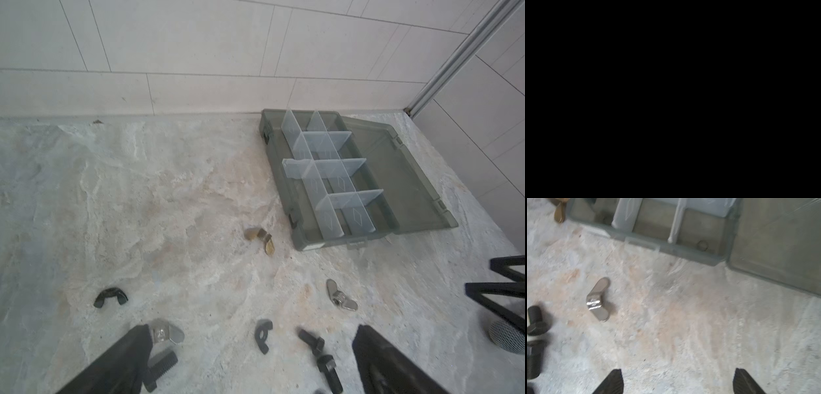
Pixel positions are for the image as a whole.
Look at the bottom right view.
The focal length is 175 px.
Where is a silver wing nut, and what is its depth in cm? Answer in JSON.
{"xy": [598, 300], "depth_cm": 22.7}
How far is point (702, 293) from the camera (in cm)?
24.0
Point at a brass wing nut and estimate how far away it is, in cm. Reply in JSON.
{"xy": [556, 200], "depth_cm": 24.9}
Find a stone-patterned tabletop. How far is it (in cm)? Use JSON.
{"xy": [706, 327], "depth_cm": 23.3}
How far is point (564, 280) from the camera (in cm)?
24.7
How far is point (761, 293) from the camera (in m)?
0.238
